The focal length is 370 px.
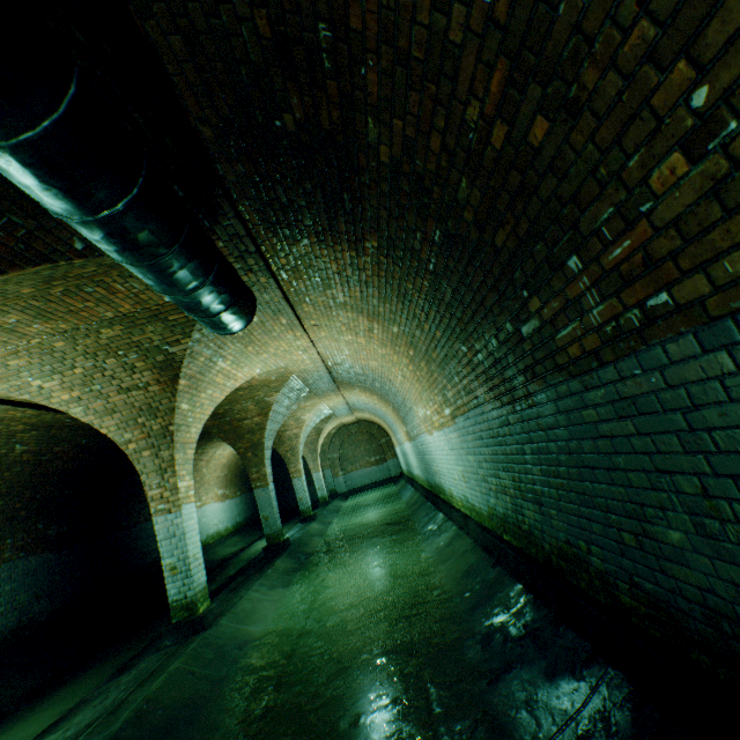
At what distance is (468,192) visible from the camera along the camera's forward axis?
7.61 feet

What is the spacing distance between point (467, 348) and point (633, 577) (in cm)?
220

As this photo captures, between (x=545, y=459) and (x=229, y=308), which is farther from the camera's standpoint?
(x=229, y=308)

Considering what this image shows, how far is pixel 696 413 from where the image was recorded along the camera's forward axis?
57.3 inches

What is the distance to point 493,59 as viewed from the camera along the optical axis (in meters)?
1.61

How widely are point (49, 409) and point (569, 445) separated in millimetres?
8582

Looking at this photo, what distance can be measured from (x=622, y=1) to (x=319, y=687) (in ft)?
18.5

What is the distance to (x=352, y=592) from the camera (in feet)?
22.1

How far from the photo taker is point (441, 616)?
4.48m

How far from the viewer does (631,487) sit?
6.51ft

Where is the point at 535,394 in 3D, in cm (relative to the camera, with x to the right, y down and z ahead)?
(122, 18, 271)

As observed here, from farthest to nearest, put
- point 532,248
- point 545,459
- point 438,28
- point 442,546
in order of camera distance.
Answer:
point 442,546 > point 545,459 > point 532,248 > point 438,28

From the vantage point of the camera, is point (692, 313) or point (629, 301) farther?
point (629, 301)

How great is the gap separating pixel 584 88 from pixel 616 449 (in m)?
1.70

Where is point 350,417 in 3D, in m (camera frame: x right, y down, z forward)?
(-1.13, 2.85, 22.00)

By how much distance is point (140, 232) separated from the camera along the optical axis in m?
2.28

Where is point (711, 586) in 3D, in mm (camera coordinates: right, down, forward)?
(1528, 969, 1654)

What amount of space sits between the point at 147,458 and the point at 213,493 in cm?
1359

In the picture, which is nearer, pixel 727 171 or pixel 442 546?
pixel 727 171

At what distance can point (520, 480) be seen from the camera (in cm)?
358

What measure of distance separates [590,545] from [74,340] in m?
6.21

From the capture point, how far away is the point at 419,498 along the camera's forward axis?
1262 centimetres

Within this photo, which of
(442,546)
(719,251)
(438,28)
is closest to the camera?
(719,251)
